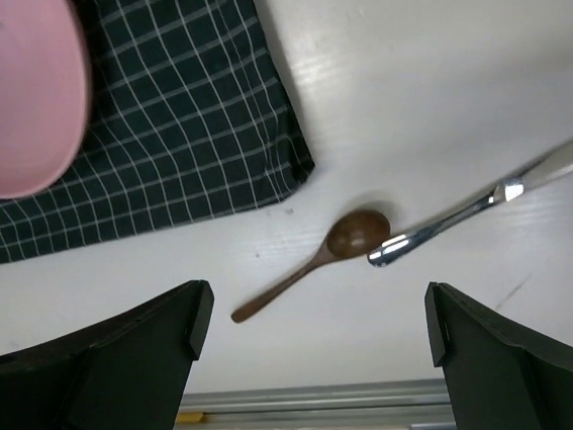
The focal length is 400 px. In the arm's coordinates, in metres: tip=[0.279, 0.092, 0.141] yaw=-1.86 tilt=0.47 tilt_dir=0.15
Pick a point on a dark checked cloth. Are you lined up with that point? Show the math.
Dark checked cloth: pixel (172, 132)
Going straight down, the gripper lands at: (365, 186)
Offset right in the picture ≈ -0.129 m
Offset up in the picture ≈ 0.033 m
Picture right, in the arm's axes = (cos(yaw), sin(yaw)) = (cos(-1.86), sin(-1.86)) = (-0.285, -0.958)
Picture up, in the arm's axes = (-sin(yaw), cos(yaw)) = (0.958, -0.285)
Move = offset right × picture right + offset up × picture up = -0.129 × (-0.285, -0.958) + 0.033 × (0.958, -0.285) = (0.068, 0.114) m
New position = tip + move = (0.279, 0.092) + (0.068, 0.114) = (0.347, 0.206) m
Distance to move = √(0.068² + 0.114²) = 0.133 m
Lined up (within 0.02 m)? 0.133 ≥ 0.02, so no
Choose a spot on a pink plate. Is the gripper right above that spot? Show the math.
Pink plate: pixel (36, 100)
Going straight down, the gripper lands at: (365, 186)
Offset right in the picture ≈ -0.227 m
Offset up in the picture ≈ 0.051 m
Picture right, in the arm's axes = (cos(yaw), sin(yaw)) = (cos(-1.86), sin(-1.86)) = (-0.285, -0.958)
Picture up, in the arm's axes = (-sin(yaw), cos(yaw)) = (0.958, -0.285)
Move = offset right × picture right + offset up × picture up = -0.227 × (-0.285, -0.958) + 0.051 × (0.958, -0.285) = (0.114, 0.203) m
New position = tip + move = (0.279, 0.092) + (0.114, 0.203) = (0.393, 0.295) m
Distance to move = √(0.114² + 0.203²) = 0.233 m
Lined up (within 0.02 m)? 0.233 ≥ 0.02, so no
